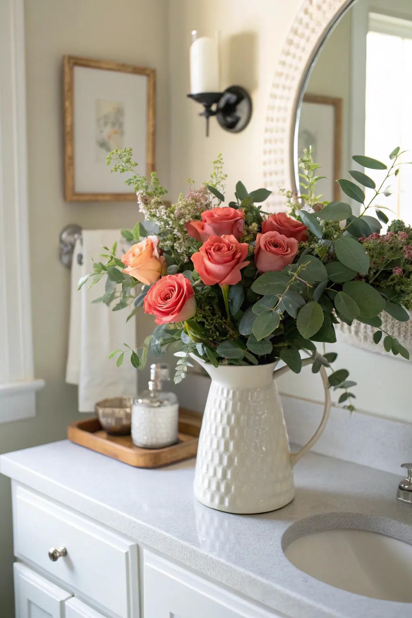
What depth does the camera see the white pillar candle at column 204, row 65 at? Reply in plain English.

Somewhere near 218 centimeters.

depth from camera for the wooden tray at column 136, row 454
Reply in plain English.

198 centimeters.

depth of the black candle holder at column 227, row 108
Reply in plain English.

221 centimeters, roughly.

In the actual world, the soap dispenser at column 155, row 413 is how far from the white pillar candle at column 204, row 65? Reply in plain English.

I get 77 centimeters.

Range to the soap dispenser at column 155, row 413? Reply in plain English.

Depth: 203 centimeters.

